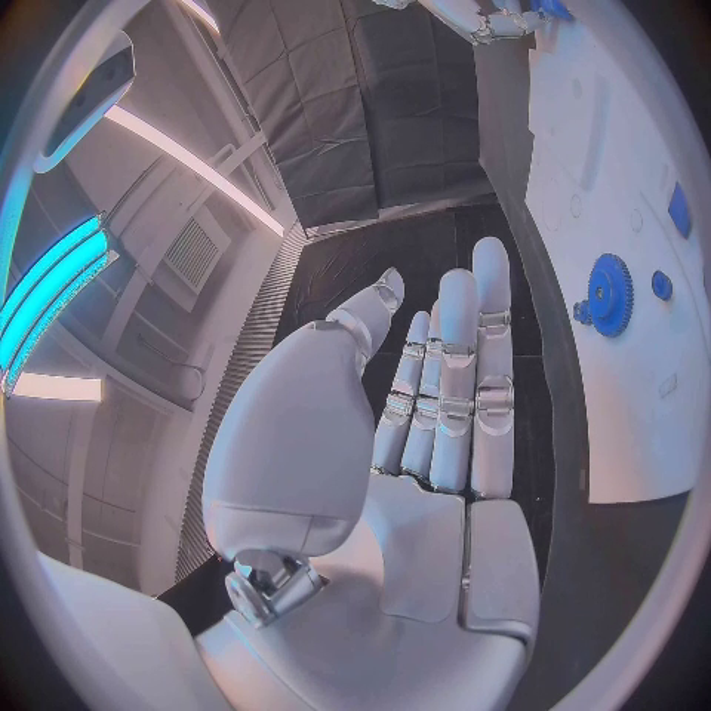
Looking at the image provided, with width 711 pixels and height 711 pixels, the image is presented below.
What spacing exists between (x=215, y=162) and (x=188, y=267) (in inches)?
32.04

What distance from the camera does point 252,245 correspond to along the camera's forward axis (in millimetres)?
1866

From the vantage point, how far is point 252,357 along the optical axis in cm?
114.7

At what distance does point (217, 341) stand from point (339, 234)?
1.17 m

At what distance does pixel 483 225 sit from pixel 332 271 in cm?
85.4

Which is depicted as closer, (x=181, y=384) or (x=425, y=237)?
(x=425, y=237)

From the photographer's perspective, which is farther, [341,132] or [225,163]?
[225,163]

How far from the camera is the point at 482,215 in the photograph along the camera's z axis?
0.86m

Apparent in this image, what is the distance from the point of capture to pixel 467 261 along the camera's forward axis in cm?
79.9

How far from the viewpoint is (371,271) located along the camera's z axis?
0.99 metres

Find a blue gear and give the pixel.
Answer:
(609,294)

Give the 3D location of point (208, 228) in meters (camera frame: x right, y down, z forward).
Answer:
(-1.430, -0.982, 1.443)

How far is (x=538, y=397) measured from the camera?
516mm

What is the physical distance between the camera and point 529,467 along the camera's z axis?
455mm

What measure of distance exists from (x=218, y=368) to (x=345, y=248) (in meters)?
1.15

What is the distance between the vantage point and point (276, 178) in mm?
2104

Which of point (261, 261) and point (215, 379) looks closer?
point (215, 379)

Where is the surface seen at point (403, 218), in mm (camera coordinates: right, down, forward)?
(266, -663, 1069)
